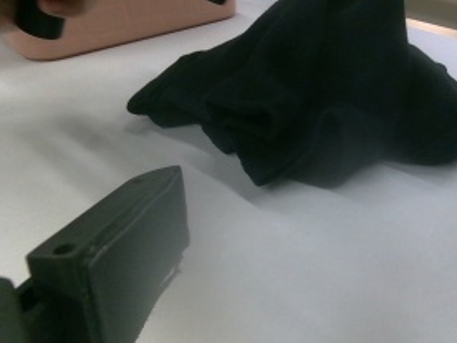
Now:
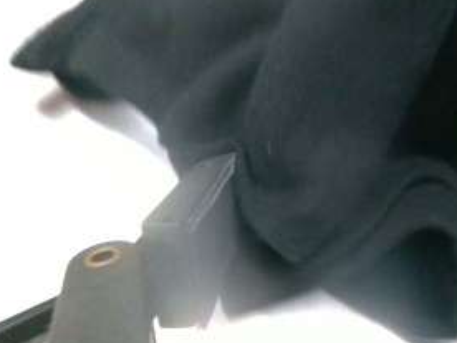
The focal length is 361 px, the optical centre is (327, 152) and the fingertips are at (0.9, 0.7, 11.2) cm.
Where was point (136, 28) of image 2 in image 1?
[191, 83]
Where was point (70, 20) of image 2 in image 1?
[153, 85]
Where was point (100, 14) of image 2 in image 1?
[170, 80]
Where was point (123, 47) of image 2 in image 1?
[183, 93]
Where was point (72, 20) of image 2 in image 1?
[154, 85]
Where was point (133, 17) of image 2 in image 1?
[189, 78]
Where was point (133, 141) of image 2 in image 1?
[190, 145]
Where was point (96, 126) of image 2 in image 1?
[168, 139]
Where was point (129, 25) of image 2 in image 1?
[187, 82]
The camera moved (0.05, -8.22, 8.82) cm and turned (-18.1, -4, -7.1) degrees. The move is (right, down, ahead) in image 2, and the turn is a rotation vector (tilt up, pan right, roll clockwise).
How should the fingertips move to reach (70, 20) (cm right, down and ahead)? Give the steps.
Match in image 1: (153, 85)
Lens distortion: small
Corrected for the turn = (153, 85) rotated by (18.1, 4, 7.1) degrees = (181, -63)
Parallax in x = 181 - 70 = 111 px
Pixels from centre = 181 - 327 = -146 px
Depth = (focal length × move right - pixels from centre × move ahead) / parallax = (361 × 0.05 - (-146) × 8.82) / 111 = (18.05 - (-1287.72)) / 111 = 1305.77 / 111 = 11.8 cm
Right of the camera = (x - centre x) × depth / focal length = (70 - 327) × 11.8 / 361 = -8.4 cm
Down from the camera = (y - centre y) × depth / focal length = (20 - 152) × 11.8 / 361 = -4.3 cm
From the fingertips = (right, down, depth) - fingertips = (-8.4, -4.3, 11.8) - (0.9, 0.7, 11.2) = (-9.3, -5.0, 0.6) cm
Would the fingertips close on that exact spot? no
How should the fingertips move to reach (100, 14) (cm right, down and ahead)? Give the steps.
Match in image 1: (170, 80)
Lens distortion: small
Corrected for the turn = (170, 80) rotated by (18.1, 4, 7.1) degrees = (199, -67)
Parallax in x = 199 - 100 = 99 px
Pixels from centre = 199 - 327 = -128 px
Depth = (focal length × move right - pixels from centre × move ahead) / parallax = (361 × 0.05 - (-128) × 8.82) / 99 = (18.05 - (-1128.96)) / 99 = 1147.01 / 99 = 11.6 cm
Right of the camera = (x - centre x) × depth / focal length = (100 - 327) × 11.6 / 361 = -7.3 cm
Down from the camera = (y - centre y) × depth / focal length = (14 - 152) × 11.6 / 361 = -4.4 cm
From the fingertips = (right, down, depth) - fingertips = (-7.3, -4.4, 11.6) - (0.9, 0.7, 11.2) = (-8.2, -5.1, 0.4) cm
Would the fingertips close on that exact spot? no
